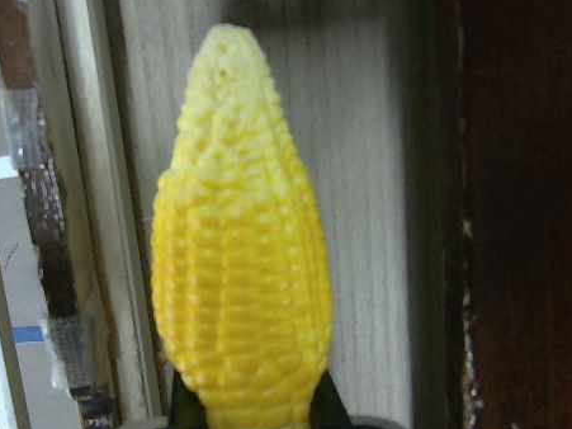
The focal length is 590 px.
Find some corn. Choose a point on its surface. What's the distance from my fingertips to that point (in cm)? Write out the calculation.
Where the fingertips would meet: at (248, 392), depth ≈ 16.0 cm
Corn: at (240, 273), depth ≈ 13.2 cm
Ahead = object depth - fingertip depth = 13.2 - 16.0 = -2.8 cm
Right of the fingertips ≈ -0.4 cm
Down from the fingertips ≈ -3.7 cm
Total distance = √(ahead² + right² + down²) = √((-2.8)² + (-0.4)² + (-3.7)²) = 4.7 cm
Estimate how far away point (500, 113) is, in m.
0.134
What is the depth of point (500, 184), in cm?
13.7
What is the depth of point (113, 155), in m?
0.184
